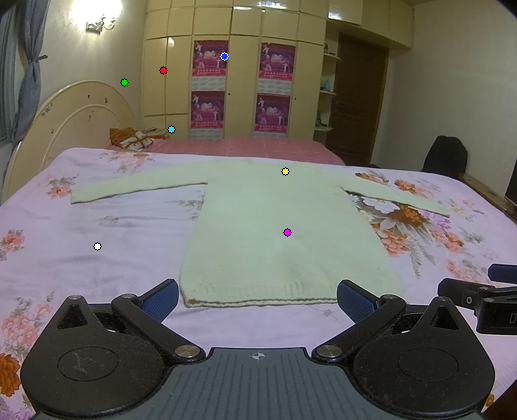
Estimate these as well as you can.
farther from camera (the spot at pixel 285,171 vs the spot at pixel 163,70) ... The spot at pixel 163,70
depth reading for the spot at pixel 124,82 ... 1.690 metres
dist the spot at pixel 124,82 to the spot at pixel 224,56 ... 1.053 metres
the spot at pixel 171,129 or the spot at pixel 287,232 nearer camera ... The spot at pixel 287,232
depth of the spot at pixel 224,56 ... 2.068 metres
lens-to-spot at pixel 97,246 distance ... 0.360 metres
